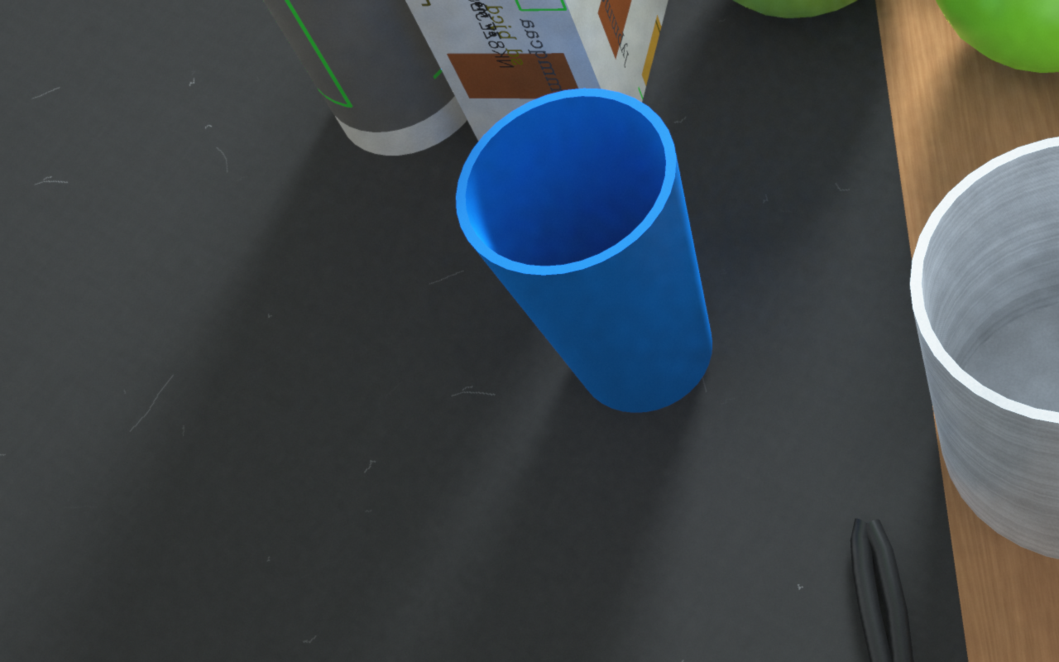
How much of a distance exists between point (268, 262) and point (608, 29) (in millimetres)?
160

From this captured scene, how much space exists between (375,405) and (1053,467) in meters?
0.246

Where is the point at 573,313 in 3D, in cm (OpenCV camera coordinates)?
(1.3, -0.5, 50.3)

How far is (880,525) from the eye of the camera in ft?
1.694

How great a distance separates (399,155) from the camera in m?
0.660

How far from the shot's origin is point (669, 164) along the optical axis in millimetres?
490

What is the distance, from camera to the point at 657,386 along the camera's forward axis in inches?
21.73

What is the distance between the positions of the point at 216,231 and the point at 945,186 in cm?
27.9

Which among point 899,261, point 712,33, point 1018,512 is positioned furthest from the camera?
point 712,33

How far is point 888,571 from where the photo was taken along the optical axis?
0.507 m

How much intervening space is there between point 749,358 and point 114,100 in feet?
1.033

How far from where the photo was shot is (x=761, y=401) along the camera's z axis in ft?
1.826

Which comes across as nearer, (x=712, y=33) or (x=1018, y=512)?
(x=1018, y=512)

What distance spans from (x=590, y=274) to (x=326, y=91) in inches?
7.74

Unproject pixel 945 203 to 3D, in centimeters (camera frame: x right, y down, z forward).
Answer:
(11.6, -3.6, 47.2)

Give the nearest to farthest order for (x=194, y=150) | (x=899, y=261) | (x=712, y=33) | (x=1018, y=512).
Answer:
(x=1018, y=512) → (x=899, y=261) → (x=712, y=33) → (x=194, y=150)

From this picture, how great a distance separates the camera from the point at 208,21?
733 millimetres

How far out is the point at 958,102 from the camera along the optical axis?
0.595m

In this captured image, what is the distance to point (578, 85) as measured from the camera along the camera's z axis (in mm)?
595

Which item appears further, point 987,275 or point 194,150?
point 194,150

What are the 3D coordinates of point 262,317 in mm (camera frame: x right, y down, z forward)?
(-100, -5, 638)

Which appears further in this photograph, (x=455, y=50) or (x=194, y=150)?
(x=194, y=150)

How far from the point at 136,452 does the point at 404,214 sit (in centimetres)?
13.3
